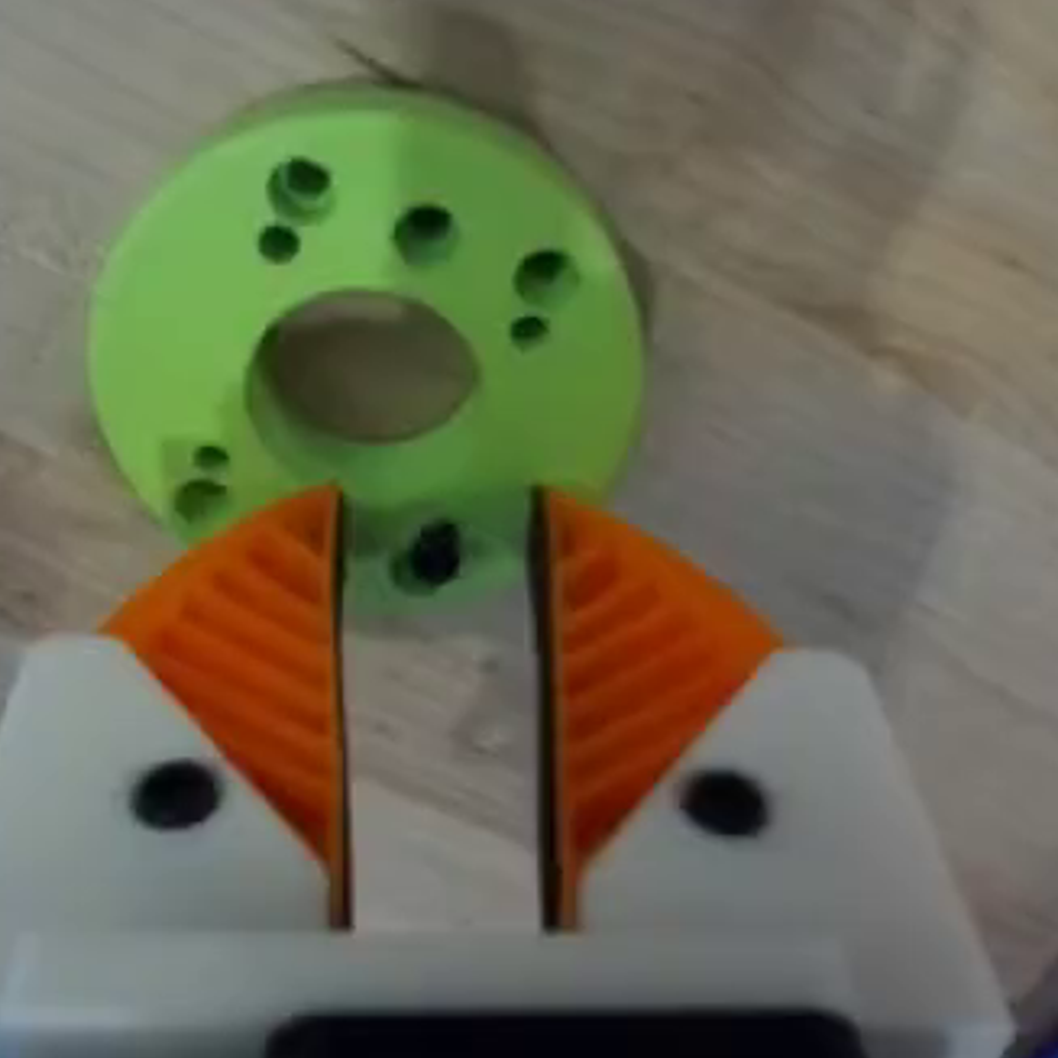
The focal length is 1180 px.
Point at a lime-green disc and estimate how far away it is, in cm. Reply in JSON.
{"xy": [367, 189], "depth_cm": 17.1}
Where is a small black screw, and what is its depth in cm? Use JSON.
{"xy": [179, 784], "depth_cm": 14.3}
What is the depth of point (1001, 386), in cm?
21.1
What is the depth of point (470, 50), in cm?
18.0
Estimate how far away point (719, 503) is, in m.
0.224
